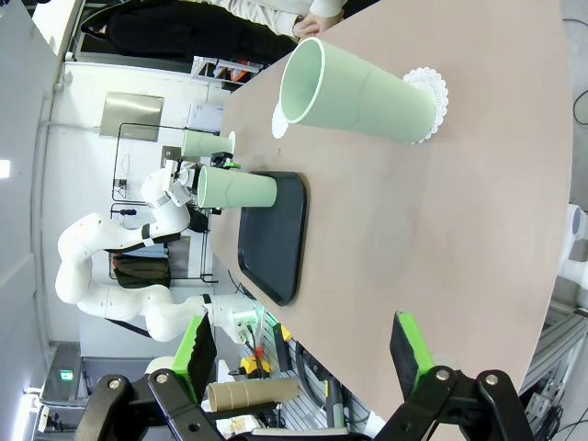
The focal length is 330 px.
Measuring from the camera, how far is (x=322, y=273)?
54.3 cm

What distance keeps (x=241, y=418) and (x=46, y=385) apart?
12.914 feet

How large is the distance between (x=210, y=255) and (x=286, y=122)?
161.93 inches

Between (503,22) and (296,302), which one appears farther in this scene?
(296,302)

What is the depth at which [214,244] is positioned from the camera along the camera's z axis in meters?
1.187

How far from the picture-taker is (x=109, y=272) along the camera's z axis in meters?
3.914

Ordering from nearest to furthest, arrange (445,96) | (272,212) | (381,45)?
(445,96), (381,45), (272,212)

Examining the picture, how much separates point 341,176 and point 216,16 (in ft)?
6.903

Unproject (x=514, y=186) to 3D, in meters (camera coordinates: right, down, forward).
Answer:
(0.201, -0.039, 0.259)

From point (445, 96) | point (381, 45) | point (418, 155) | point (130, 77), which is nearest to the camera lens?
point (445, 96)

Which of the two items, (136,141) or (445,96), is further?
(136,141)

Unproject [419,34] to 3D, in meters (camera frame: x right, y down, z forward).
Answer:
(0.159, -0.249, 0.355)

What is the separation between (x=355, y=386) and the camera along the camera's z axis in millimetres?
447

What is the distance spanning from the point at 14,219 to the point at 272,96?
3.373 metres

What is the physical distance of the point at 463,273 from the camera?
308 millimetres

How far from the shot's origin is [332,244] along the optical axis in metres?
0.521

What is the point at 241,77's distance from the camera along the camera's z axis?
345.4cm

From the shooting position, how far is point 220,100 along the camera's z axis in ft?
13.890

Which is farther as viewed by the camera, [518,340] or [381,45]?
[381,45]

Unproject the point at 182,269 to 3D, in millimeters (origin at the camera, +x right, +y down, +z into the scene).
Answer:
(-1556, 561, 4428)

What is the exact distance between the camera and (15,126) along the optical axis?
2276 millimetres

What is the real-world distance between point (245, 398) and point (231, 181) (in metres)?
0.561

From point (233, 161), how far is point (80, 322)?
4.127 metres
